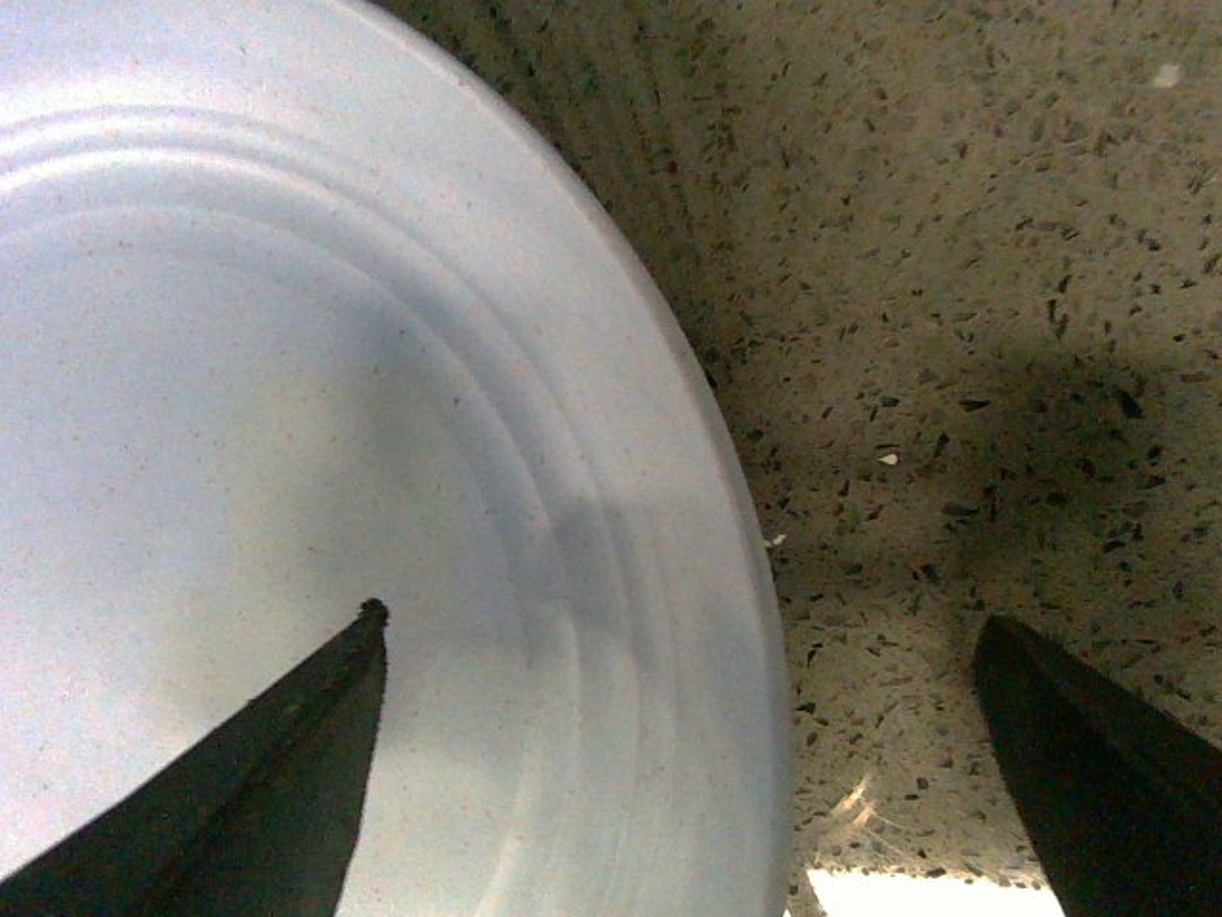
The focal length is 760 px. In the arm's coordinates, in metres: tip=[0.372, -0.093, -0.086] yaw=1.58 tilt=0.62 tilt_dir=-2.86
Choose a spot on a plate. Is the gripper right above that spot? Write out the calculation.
Plate: pixel (337, 352)
Where the gripper would land: (671, 637)
Offset right in the picture: about -0.054 m
Offset up in the picture: about 0.041 m
Picture right, in the arm's axes = (cos(yaw), sin(yaw)) = (cos(1.58), sin(1.58)) = (-0.009, 1.000)
Picture up, in the arm's axes = (-sin(yaw), cos(yaw)) = (-1.000, -0.009)
Move = offset right * picture right + offset up * picture up = -0.054 * (-0.009, 1.000) + 0.041 * (-1.000, -0.009) = (-0.041, -0.054) m
Goal = tip + move = (0.372, -0.093) + (-0.041, -0.054) = (0.331, -0.147) m
Length of the move = sqrt((-0.041)^2 + (-0.054)^2) = 0.068 m
Lined up (within 0.02 m)? 0.068 >= 0.02, so no
